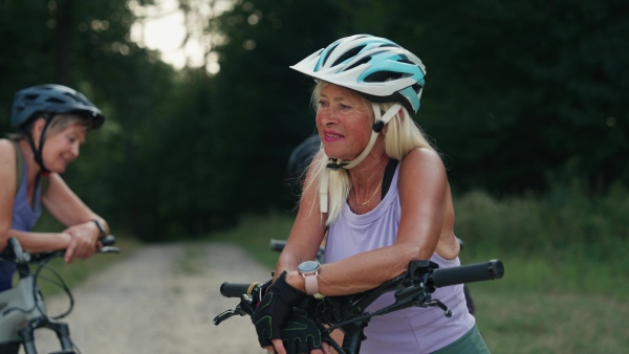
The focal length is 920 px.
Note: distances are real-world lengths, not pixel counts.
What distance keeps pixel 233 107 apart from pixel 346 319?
4238 centimetres

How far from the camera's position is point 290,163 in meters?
5.75

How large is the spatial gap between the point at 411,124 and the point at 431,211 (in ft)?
1.18

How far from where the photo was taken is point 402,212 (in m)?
2.57

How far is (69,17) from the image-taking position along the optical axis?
2623 centimetres

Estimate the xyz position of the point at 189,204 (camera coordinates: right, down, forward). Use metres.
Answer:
(-8.58, 1.90, 62.97)

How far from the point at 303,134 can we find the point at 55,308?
93.8 feet

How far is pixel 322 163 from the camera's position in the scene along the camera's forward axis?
2883 mm

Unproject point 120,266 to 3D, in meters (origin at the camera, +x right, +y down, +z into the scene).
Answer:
(-4.36, 2.01, 20.62)

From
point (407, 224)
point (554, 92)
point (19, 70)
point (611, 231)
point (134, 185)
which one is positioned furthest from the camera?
point (134, 185)

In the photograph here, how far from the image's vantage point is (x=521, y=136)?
25500 mm

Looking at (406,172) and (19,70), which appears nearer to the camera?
(406,172)

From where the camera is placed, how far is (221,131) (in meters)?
45.5

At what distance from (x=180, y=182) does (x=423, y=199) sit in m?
60.2

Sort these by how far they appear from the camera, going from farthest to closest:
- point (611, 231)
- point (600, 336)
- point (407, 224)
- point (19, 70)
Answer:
point (19, 70) → point (611, 231) → point (600, 336) → point (407, 224)

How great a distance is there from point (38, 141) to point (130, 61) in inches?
1059

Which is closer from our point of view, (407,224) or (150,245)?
(407,224)

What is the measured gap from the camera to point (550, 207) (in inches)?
639

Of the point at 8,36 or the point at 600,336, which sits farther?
the point at 8,36

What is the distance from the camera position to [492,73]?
25438 millimetres

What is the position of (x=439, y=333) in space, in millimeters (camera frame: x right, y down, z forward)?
(371, 464, 2721)

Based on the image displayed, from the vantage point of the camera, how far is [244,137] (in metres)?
44.2

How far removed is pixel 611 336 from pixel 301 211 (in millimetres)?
6020
